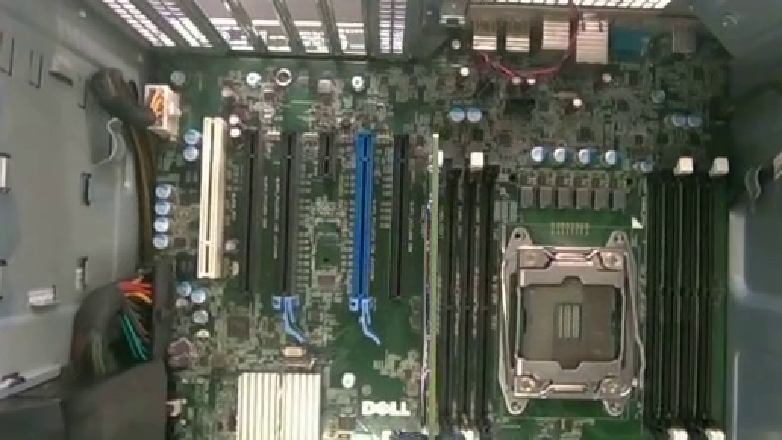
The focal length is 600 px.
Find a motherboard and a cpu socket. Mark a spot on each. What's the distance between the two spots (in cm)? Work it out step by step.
Motherboard: at (443, 245), depth ~ 33.0 cm
Cpu socket: at (569, 307), depth ~ 33.0 cm
Gap across the image ~ 7.8 cm
Depth gap = 33.0 - 33.0 = 0.0 cm
Distance = sqrt(gap across the image**2 + depth gap**2) = sqrt(7.8**2 + 0.0**2) = 7.8 cm
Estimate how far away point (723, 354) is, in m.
0.334
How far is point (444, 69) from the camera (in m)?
0.336
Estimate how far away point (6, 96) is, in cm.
21.2
